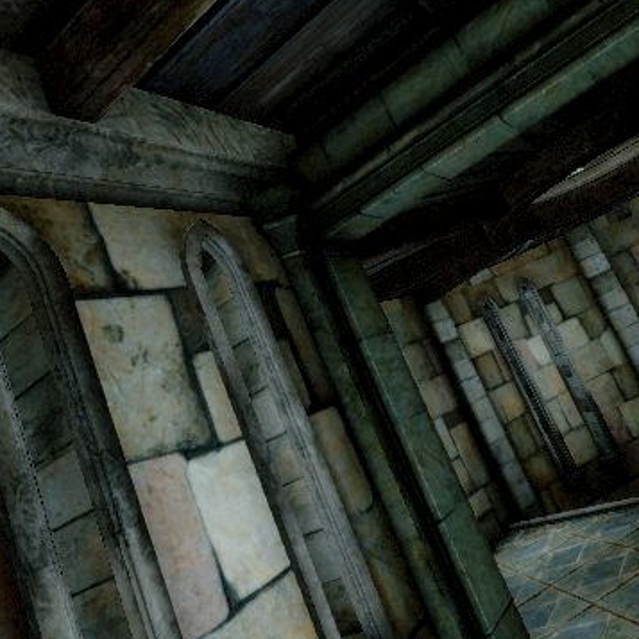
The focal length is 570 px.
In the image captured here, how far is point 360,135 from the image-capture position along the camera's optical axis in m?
3.24

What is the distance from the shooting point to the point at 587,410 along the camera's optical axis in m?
10.3

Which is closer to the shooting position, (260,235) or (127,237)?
(127,237)

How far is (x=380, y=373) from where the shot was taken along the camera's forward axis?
3457mm

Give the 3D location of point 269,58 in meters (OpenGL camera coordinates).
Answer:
(-0.25, 1.38, -2.97)

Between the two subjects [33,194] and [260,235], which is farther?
[260,235]

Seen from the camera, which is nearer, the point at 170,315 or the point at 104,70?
the point at 104,70

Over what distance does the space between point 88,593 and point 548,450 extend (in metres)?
9.21

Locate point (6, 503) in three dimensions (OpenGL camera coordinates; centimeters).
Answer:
(-88, -52, -190)

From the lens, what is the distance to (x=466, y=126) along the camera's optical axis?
2.92 metres

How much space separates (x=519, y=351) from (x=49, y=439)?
9293 millimetres

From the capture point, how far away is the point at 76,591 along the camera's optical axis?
2209mm

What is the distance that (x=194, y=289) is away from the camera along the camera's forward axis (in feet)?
9.18

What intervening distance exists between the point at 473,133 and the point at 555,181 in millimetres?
2935

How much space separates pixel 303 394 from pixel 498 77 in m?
1.91

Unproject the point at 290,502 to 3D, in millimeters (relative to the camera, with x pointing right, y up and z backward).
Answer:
(-110, -856, -2900)

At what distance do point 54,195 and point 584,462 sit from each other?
391 inches

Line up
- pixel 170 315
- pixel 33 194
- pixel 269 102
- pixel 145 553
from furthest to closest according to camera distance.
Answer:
pixel 269 102
pixel 170 315
pixel 33 194
pixel 145 553

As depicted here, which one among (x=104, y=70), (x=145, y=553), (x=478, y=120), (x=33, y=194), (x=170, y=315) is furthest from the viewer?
(x=478, y=120)

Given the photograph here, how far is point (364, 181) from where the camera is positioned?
3.26m

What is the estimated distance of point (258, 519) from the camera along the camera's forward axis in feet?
8.39

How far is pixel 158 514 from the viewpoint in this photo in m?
2.26

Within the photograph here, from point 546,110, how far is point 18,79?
2491 mm
